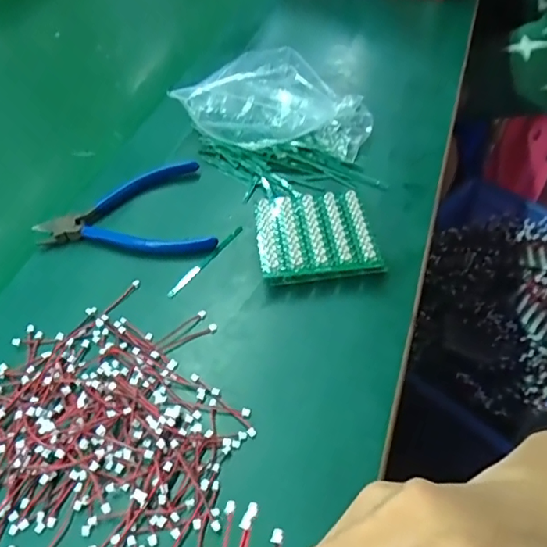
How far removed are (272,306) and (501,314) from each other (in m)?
0.562

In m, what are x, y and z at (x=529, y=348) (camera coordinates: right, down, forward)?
(0.392, 0.115, 0.812)

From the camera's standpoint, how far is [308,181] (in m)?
0.476

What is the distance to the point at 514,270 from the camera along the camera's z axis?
0.874 m

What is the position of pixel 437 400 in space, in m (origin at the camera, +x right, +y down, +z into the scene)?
(0.233, 0.180, 0.750)

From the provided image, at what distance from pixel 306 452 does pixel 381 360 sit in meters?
0.080

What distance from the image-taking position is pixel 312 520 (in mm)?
296

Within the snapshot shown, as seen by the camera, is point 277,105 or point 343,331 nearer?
point 343,331

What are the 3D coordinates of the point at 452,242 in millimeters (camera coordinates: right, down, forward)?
(314, -54, 929)

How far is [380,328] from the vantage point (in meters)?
0.368

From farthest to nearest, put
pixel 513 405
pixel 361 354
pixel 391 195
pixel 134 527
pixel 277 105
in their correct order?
pixel 513 405 → pixel 277 105 → pixel 391 195 → pixel 361 354 → pixel 134 527

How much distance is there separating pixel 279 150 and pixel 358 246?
14.2 cm

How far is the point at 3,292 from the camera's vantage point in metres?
0.423

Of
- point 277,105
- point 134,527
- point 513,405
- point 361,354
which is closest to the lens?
point 134,527

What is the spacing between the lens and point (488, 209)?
1.000 m

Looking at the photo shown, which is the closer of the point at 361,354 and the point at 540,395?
the point at 361,354

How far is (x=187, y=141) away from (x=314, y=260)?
219 mm

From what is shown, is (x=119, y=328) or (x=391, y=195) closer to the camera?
(x=119, y=328)

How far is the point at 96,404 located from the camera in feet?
1.074

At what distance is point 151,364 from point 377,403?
5.89 inches

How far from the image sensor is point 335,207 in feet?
1.406

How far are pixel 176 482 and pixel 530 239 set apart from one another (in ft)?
2.559

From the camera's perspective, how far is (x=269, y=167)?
0.482m
